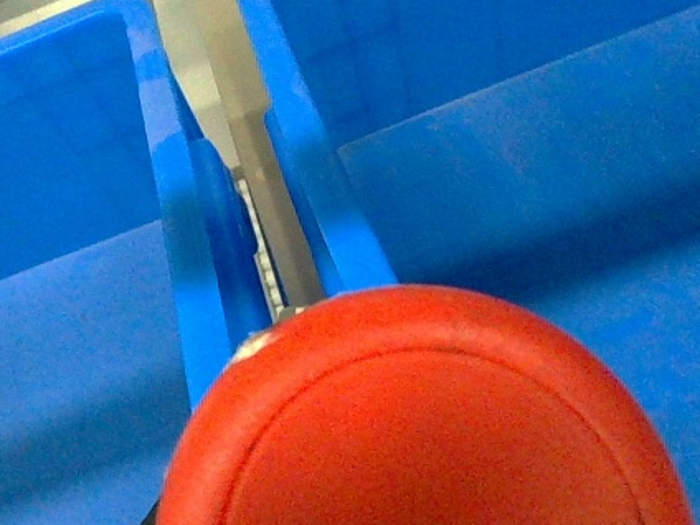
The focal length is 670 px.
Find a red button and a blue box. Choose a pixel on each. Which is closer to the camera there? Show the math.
Red button: at (431, 461), depth ≈ 6.6 cm
Blue box: at (555, 56), depth ≈ 44.1 cm
Depths: 6.6 < 44.1
Answer: red button
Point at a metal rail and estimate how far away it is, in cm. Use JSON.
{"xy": [227, 75], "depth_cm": 49.6}
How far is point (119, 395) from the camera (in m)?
0.382
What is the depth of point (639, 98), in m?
0.415
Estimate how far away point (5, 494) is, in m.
0.365
